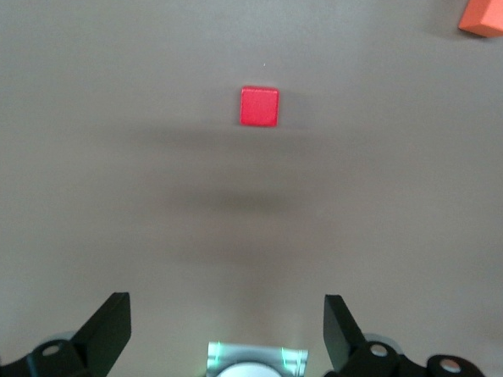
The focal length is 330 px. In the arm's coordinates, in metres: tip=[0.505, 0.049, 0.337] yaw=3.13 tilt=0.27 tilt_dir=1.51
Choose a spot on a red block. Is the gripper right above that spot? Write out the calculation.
Red block: pixel (259, 106)
Spot straight below the gripper: (244, 136)
Offset right in the picture ≈ 0.021 m
Offset up in the picture ≈ 0.051 m
Picture right, in the arm's axes = (cos(yaw), sin(yaw)) = (cos(3.13), sin(3.13)) = (-1.000, 0.012)
Picture up, in the arm's axes = (-sin(yaw), cos(yaw)) = (-0.012, -1.000)
Move = offset right × picture right + offset up × picture up = 0.021 × (-1.000, 0.012) + 0.051 × (-0.012, -1.000) = (-0.022, -0.051) m
Target = tip + move = (0.505, 0.049) + (-0.022, -0.051) = (0.483, -0.002) m
Distance to move = √((-0.022)² + (-0.051)²) = 0.056 m
Lined up (within 0.02 m)? 0.056 ≥ 0.02, so no
